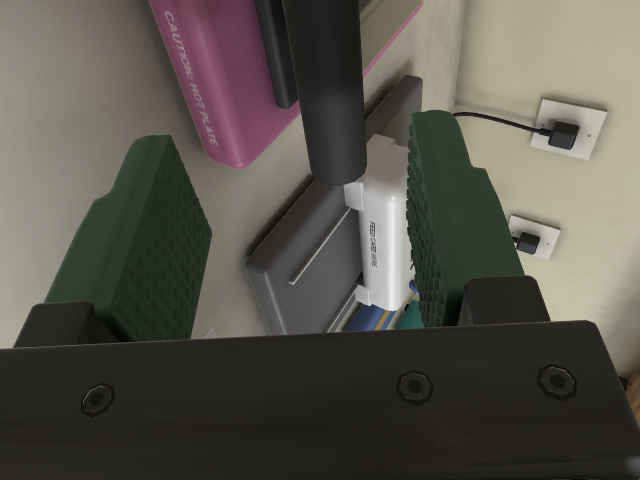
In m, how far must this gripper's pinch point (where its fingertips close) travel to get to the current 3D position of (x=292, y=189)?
0.290

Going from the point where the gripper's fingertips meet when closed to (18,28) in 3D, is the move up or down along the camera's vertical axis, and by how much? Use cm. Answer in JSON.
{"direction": "up", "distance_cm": 6.8}

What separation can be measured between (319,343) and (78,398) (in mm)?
34

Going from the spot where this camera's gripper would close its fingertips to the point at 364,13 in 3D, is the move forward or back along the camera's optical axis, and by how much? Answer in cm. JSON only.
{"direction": "forward", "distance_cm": 3.9}

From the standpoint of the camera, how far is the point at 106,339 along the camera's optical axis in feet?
0.290

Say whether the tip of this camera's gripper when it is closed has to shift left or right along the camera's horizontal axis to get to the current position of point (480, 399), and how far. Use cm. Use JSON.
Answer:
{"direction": "right", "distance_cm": 2.6}

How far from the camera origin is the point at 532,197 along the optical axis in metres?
0.816

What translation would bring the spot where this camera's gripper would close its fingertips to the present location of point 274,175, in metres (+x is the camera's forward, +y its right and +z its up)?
(0.256, -0.031, 0.036)

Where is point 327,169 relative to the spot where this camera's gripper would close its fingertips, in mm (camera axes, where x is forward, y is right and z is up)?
(58, 9, 11)

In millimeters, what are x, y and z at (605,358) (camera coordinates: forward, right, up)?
(62, 37, -15)

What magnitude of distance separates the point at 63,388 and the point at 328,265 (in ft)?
1.321

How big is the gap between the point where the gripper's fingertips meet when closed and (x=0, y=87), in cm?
14.5

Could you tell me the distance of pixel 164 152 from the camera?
0.374ft

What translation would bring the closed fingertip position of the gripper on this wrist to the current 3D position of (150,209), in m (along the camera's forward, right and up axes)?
(-0.026, -0.031, -0.010)

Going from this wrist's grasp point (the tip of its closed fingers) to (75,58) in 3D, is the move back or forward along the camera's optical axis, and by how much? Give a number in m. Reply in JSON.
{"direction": "forward", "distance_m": 0.084}

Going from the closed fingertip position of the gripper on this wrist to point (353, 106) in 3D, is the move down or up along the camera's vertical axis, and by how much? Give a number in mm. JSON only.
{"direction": "up", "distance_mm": 31}

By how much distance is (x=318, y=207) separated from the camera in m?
0.409

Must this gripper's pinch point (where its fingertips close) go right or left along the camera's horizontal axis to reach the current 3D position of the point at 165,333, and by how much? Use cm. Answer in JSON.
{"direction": "left", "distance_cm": 2.9}

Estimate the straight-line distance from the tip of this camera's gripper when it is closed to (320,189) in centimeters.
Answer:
29.2

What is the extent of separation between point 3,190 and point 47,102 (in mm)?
43
